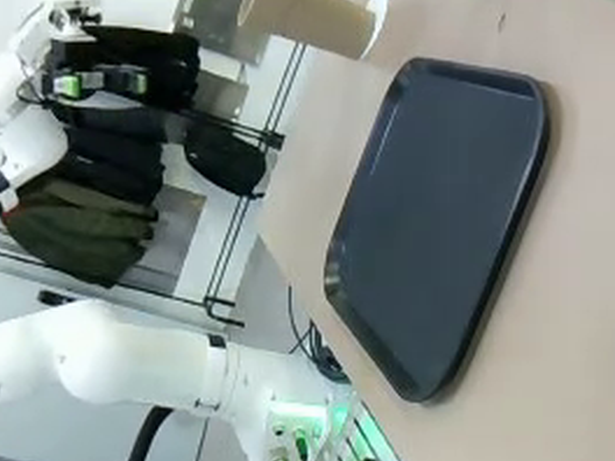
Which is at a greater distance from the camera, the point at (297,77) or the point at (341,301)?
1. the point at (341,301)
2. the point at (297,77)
2.
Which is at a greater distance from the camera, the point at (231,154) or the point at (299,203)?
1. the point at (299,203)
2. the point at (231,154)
2.
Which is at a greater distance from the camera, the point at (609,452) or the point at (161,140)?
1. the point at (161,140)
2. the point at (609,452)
1.
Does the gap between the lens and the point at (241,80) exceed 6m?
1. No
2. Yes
1.
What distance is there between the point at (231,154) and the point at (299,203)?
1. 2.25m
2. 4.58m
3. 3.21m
3.
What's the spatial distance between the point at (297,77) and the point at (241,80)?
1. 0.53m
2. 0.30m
2.
